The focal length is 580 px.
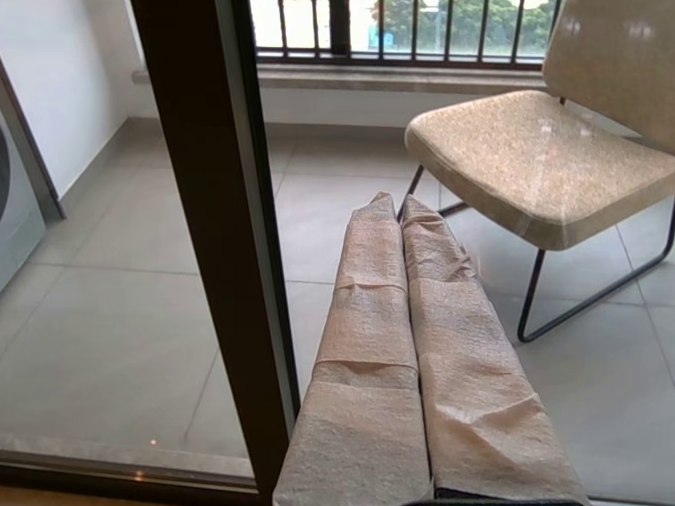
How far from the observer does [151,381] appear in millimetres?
1321

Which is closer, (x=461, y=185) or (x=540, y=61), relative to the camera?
(x=461, y=185)

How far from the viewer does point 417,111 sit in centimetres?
207.8

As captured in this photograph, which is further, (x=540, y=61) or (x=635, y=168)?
(x=540, y=61)

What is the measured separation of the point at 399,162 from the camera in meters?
2.068

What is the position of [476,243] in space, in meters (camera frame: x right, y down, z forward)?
(0.423, -0.023, 1.757)

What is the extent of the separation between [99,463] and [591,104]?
157.7cm

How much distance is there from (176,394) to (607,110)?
138.0cm

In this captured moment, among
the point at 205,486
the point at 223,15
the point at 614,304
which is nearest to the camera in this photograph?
the point at 223,15

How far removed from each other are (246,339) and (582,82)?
1.332 meters

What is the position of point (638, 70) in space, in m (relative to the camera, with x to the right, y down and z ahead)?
(0.797, -0.483, 1.511)

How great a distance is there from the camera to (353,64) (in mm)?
2112

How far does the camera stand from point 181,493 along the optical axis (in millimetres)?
1195

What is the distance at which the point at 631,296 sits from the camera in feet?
5.318

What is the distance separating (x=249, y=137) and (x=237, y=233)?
12.0cm

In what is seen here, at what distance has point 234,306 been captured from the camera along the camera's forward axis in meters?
0.782

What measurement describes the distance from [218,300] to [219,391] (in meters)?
0.658

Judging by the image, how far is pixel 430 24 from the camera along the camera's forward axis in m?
1.993

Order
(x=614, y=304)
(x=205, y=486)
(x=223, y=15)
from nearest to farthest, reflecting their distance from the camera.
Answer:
(x=223, y=15)
(x=205, y=486)
(x=614, y=304)

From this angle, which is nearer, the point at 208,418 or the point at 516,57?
the point at 208,418

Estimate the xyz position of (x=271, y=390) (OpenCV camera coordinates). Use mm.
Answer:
(-104, 217, 898)

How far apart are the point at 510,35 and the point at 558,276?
2.834 feet

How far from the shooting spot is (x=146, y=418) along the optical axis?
1.279 metres
